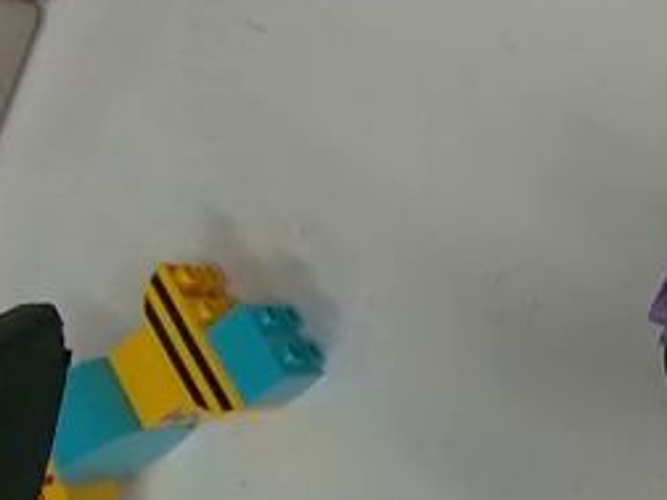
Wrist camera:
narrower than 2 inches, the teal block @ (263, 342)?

yes

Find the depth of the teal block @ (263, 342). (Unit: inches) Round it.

14 inches

